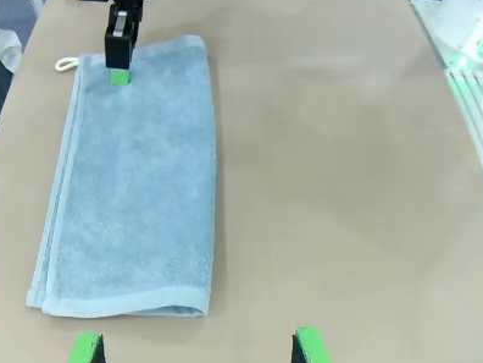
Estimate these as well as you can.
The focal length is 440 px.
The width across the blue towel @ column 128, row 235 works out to 18cm.
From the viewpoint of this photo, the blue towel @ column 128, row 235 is 43cm away.
